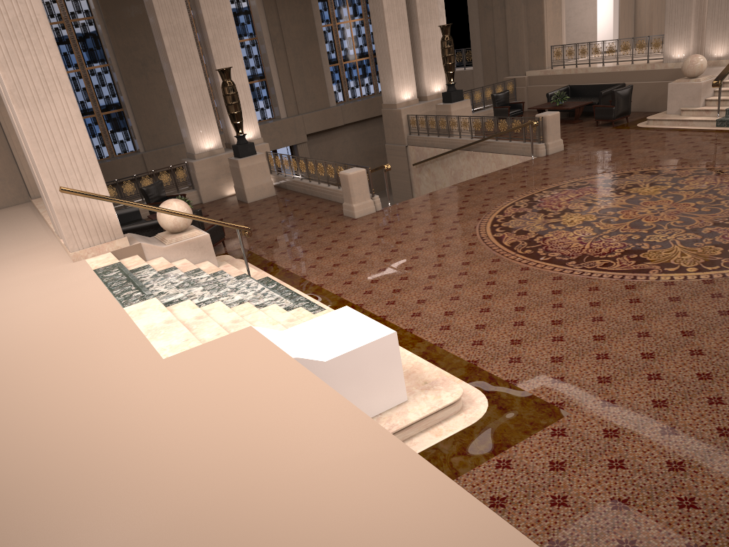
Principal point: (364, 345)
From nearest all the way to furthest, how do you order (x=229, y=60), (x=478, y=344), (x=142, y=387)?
(x=142, y=387) < (x=478, y=344) < (x=229, y=60)

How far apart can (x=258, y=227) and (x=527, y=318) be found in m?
6.84

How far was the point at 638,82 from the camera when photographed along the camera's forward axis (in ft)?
51.7

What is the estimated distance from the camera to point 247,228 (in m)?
8.56

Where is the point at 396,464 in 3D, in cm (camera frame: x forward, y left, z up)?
(330, -17, -62)

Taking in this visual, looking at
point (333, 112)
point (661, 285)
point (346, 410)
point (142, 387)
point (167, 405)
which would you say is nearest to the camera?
point (346, 410)

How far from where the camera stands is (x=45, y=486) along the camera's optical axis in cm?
367

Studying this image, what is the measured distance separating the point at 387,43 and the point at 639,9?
966 cm

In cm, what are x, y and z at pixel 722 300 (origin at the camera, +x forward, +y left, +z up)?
(633, -362, 45)

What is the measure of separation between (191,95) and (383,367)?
11.7m

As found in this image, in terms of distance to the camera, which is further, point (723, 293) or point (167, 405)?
point (723, 293)

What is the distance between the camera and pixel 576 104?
16.0m

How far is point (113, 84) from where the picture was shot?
20.0 m

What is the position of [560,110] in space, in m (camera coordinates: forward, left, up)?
(17.05, -5.33, 6.38)

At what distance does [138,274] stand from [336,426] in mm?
4930

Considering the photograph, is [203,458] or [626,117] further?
[626,117]

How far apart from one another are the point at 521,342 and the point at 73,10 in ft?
62.6

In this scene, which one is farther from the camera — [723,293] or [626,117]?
[626,117]

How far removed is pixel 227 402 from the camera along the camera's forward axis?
13.7ft

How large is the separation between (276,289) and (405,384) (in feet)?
11.0

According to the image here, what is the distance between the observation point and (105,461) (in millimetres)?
3798

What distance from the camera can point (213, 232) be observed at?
1082 cm

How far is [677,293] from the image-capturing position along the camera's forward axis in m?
6.65
